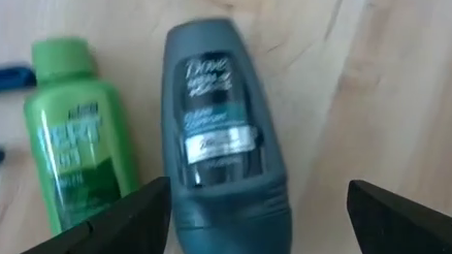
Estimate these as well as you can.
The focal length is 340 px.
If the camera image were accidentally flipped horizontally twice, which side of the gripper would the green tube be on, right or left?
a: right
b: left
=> b: left
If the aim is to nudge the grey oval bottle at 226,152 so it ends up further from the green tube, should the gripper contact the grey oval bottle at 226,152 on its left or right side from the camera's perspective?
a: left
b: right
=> a: left
